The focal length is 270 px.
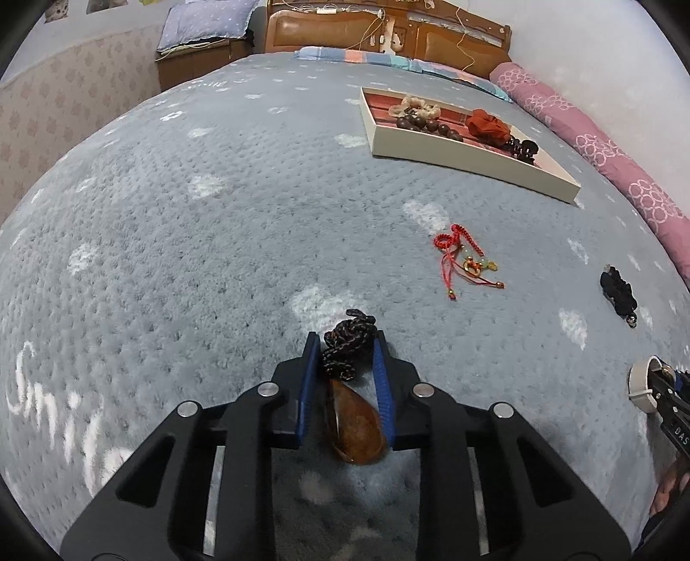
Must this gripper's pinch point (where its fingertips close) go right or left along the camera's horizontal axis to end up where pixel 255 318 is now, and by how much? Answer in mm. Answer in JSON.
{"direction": "left", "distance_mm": 45}

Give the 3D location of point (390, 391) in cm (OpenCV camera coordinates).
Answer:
(1.5, 3.7, 7.9)

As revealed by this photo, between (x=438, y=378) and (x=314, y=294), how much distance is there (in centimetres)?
7.9

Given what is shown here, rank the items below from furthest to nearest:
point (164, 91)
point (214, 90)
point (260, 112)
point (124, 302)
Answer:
point (164, 91)
point (214, 90)
point (260, 112)
point (124, 302)

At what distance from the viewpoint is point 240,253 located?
0.509 ft

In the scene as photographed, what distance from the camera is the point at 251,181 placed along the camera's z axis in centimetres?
20.8

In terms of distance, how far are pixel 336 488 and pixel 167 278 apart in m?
0.14

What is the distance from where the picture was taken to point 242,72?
69.2 centimetres

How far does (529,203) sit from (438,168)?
123 millimetres

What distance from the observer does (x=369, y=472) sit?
0.09m

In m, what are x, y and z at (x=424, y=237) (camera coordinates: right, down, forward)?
(0.058, -0.028, 0.188)

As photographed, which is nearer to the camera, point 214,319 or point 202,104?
point 214,319

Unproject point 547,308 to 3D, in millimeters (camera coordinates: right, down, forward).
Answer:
(152, 25, 156)

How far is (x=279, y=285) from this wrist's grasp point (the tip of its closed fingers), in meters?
0.05

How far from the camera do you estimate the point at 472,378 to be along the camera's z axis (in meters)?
0.12

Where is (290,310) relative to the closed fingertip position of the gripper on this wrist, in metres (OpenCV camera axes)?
(-0.028, -0.016, 0.006)

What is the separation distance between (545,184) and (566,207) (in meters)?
0.06

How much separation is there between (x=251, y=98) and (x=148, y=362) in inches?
19.37

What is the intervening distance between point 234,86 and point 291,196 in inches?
21.66

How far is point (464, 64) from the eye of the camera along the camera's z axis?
1.27 m

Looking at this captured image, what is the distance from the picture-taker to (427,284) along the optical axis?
15.9 centimetres

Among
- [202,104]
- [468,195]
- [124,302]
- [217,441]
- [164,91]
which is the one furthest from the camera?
[164,91]

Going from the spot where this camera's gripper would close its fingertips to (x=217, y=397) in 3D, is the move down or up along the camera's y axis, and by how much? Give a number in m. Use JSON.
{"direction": "down", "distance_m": 0.018}

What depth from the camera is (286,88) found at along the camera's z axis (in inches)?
19.10

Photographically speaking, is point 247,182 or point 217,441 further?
point 247,182

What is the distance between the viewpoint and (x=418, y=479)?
0.277ft
